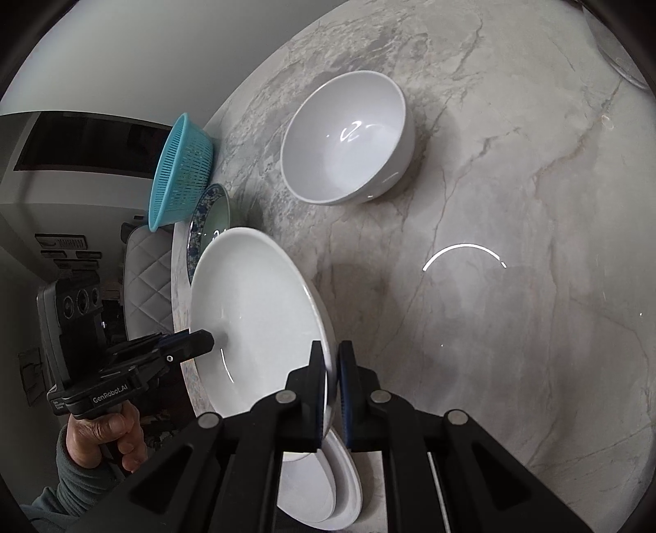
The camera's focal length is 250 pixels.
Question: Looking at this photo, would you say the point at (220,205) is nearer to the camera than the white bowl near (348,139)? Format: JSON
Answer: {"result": false}

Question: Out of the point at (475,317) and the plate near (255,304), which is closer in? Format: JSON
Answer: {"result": "point at (475,317)"}

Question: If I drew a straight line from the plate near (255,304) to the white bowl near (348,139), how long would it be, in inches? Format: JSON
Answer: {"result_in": 6.2}

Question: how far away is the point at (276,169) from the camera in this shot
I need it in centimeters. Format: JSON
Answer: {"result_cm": 27.2}

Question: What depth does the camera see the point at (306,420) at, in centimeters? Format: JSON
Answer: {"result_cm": 7.0}

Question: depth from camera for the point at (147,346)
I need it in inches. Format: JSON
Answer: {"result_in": 6.0}

